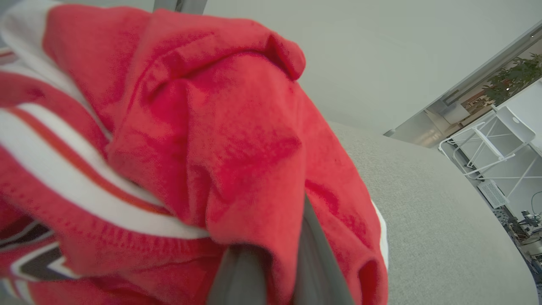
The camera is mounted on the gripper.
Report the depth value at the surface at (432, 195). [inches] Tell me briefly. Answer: The depth of the surface at (432, 195) is 14.8 in.
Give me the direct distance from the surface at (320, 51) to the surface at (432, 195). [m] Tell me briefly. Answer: From the surface at (320, 51) to the surface at (432, 195) it is 0.402 m.
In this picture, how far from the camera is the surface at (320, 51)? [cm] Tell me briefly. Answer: Measured from the camera, the surface at (320, 51) is 51.9 cm away.
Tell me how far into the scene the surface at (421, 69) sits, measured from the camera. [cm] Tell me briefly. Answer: The surface at (421, 69) lies at roughly 67.3 cm from the camera.
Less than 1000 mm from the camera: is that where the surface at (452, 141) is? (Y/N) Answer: N
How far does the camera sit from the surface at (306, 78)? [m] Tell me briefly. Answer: The distance between the lens and the surface at (306, 78) is 0.579 m.
